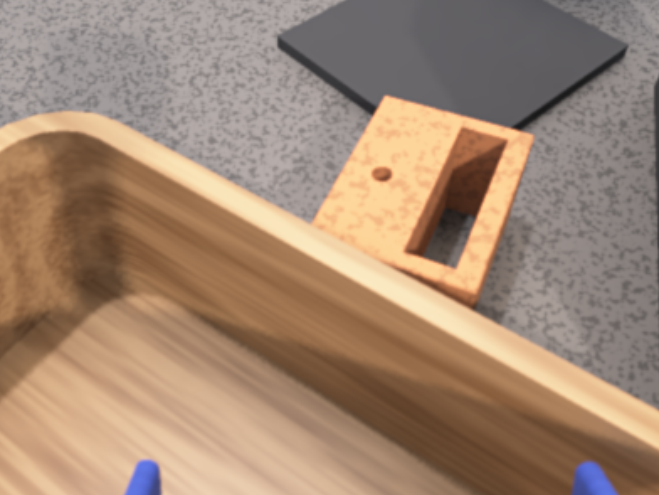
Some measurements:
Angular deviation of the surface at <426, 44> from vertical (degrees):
90 deg
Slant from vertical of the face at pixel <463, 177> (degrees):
0 deg
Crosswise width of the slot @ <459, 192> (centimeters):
1.5 cm
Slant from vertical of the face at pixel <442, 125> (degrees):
90 deg
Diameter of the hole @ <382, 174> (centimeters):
0.6 cm
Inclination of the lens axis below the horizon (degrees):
52 deg
